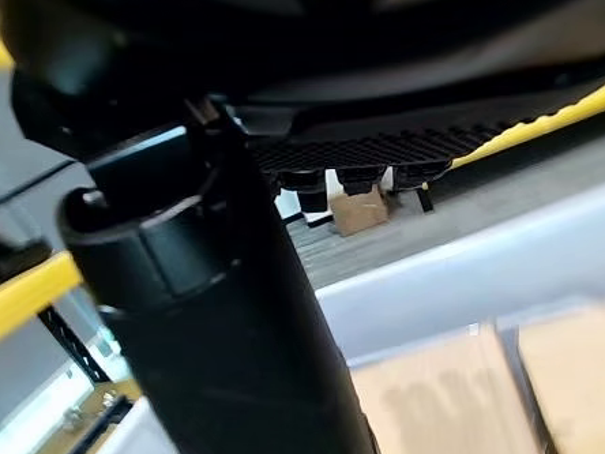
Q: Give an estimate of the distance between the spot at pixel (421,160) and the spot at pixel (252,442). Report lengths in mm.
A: 63 mm
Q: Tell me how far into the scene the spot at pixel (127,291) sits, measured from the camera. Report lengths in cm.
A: 6.1 cm
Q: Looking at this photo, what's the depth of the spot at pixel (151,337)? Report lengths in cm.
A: 6.4 cm
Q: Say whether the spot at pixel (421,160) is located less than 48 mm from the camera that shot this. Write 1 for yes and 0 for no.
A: 0
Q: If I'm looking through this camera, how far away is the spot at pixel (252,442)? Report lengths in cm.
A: 7.3 cm
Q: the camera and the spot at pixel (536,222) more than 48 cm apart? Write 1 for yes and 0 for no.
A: 0
